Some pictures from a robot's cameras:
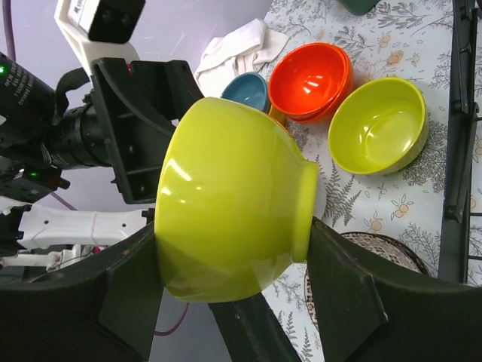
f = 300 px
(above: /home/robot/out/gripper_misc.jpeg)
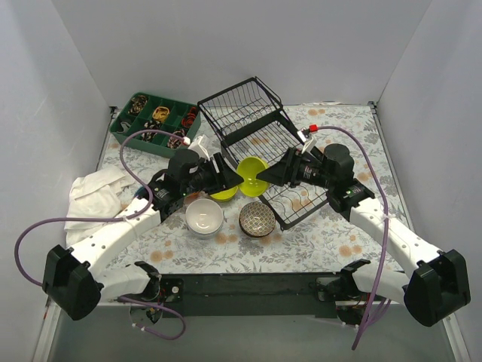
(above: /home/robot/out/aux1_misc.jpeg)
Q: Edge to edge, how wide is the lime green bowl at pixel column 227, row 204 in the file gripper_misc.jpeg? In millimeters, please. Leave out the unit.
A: 64
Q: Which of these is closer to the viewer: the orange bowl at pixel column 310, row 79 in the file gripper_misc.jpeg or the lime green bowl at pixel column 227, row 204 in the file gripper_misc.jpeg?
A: lime green bowl
